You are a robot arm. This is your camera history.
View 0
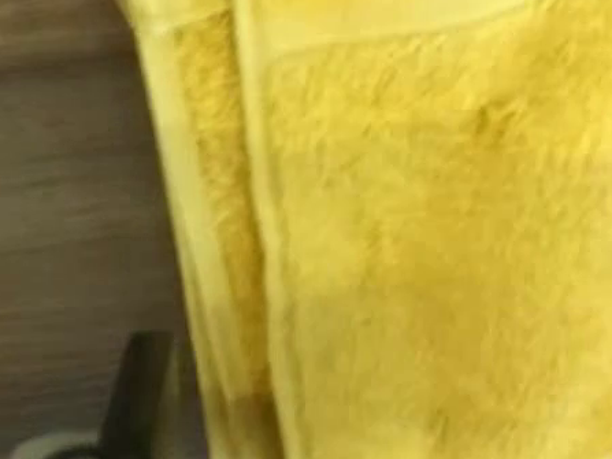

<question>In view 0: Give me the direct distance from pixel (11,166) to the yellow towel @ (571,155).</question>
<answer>0.13 m.</answer>
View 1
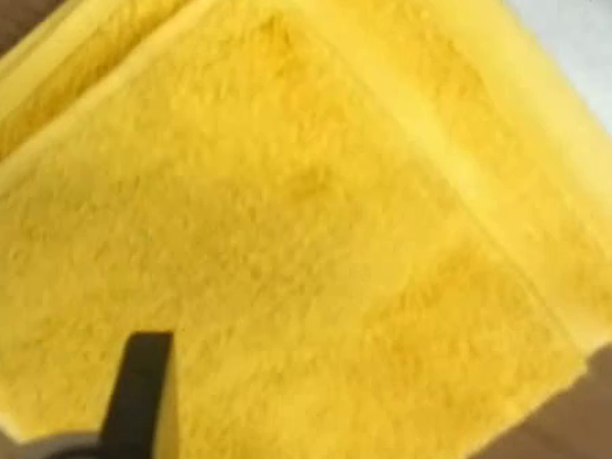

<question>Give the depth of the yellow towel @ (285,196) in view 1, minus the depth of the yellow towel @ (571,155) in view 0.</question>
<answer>0.03 m.</answer>
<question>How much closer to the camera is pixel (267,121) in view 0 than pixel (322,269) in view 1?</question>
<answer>0.06 m.</answer>
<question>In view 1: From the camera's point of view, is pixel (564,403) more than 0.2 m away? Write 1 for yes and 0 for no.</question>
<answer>1</answer>
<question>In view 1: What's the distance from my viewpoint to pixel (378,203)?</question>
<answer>0.26 m.</answer>
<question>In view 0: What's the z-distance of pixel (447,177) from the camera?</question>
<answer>0.22 m.</answer>
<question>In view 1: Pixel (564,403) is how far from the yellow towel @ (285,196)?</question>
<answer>0.13 m.</answer>
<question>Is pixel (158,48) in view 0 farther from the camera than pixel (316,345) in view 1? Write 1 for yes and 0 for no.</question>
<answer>0</answer>
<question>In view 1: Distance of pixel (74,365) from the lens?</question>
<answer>0.26 m.</answer>
